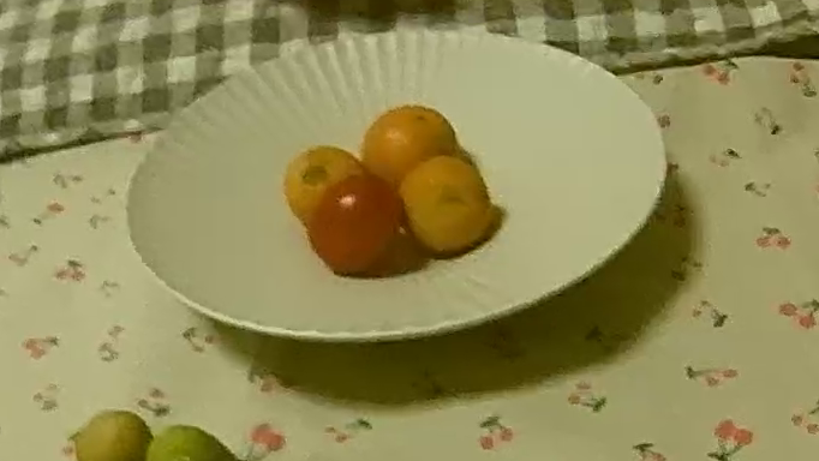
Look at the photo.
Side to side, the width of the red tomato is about 0.03 metres.
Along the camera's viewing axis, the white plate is 0.35 metres out.
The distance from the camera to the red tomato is 0.32 metres.
